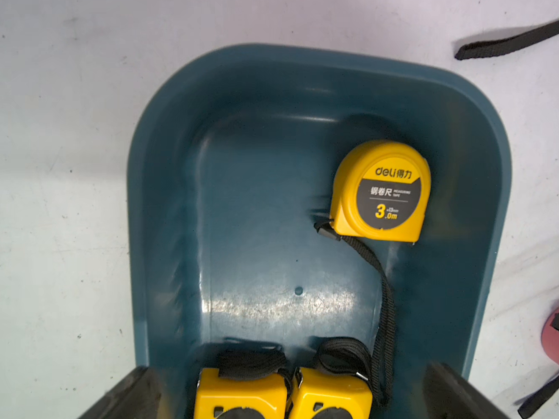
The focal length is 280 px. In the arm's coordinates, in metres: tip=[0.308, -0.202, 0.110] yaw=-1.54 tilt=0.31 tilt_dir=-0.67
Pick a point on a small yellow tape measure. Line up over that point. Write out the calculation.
Small yellow tape measure: pixel (383, 174)
Going straight down, the gripper lands at: (251, 263)
Offset right in the picture ≈ 0.070 m
Offset up in the picture ≈ 0.055 m
Picture right, in the arm's axes = (cos(yaw), sin(yaw)) = (cos(-1.54), sin(-1.54)) = (0.031, -1.000)
Picture up, in the arm's axes = (-sin(yaw), cos(yaw)) = (1.000, 0.031)
Move = offset right × picture right + offset up × picture up = 0.070 × (0.031, -1.000) + 0.055 × (1.000, 0.031) = (0.057, -0.068) m
Goal = tip + move = (0.308, -0.202) + (0.057, -0.068) = (0.365, -0.270) m
Length of the move = √(0.057² + (-0.068)²) = 0.089 m
Lined up to begin with (within 0.02 m)? 0.089 ≥ 0.02, so no
